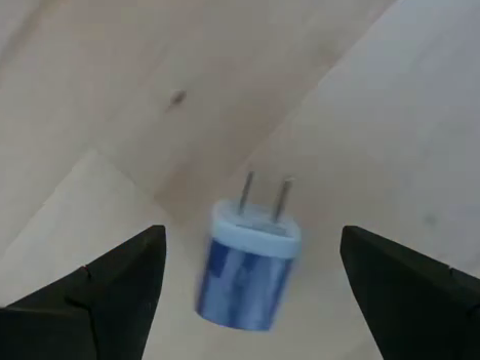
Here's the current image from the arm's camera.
(1) How far is the blue plug at (248, 267) from me, looking through this camera?
Options: 0.05 metres | 0.10 metres | 0.07 metres
Solution: 0.10 metres
